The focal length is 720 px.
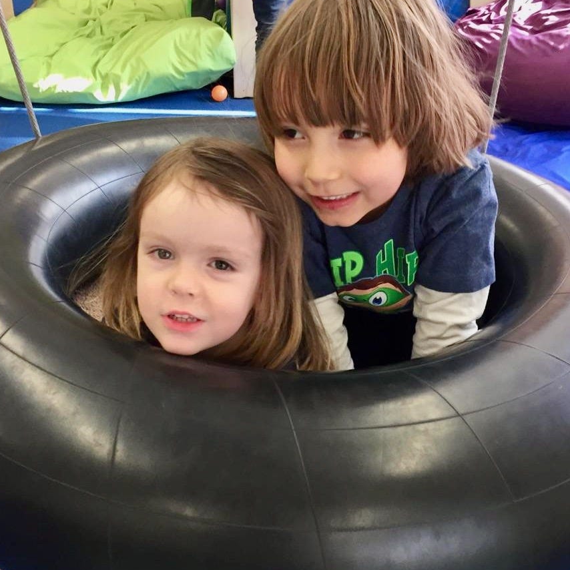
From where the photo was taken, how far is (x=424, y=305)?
1.02 m

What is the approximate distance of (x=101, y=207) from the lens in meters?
1.22

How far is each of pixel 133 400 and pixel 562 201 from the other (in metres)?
0.79

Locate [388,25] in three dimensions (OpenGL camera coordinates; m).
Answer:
(0.12, 0.29, -0.81)

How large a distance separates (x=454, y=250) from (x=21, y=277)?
55 cm

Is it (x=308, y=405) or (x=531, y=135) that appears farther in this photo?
(x=531, y=135)

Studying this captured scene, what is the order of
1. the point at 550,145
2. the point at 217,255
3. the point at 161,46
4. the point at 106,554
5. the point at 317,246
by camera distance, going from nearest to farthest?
the point at 106,554 → the point at 217,255 → the point at 317,246 → the point at 550,145 → the point at 161,46

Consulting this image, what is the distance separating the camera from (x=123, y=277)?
949 mm

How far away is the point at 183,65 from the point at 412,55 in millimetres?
1785

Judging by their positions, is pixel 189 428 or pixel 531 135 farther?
pixel 531 135

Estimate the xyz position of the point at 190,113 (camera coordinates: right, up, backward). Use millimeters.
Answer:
(-314, 570, -2401)

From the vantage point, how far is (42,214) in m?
1.07

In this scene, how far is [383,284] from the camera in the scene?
3.42 feet

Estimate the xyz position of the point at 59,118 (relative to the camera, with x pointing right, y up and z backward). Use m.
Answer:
(-0.73, 0.54, -2.33)

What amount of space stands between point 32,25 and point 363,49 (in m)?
2.27

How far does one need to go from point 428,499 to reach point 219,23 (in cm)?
241

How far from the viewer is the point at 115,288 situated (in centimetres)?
96

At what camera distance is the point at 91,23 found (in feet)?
9.15

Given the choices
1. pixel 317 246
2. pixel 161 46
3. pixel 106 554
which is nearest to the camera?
pixel 106 554

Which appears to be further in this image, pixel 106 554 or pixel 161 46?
pixel 161 46

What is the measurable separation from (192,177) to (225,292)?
0.44 feet

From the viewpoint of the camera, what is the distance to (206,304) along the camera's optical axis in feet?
2.65

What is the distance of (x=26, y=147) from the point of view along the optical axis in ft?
3.97
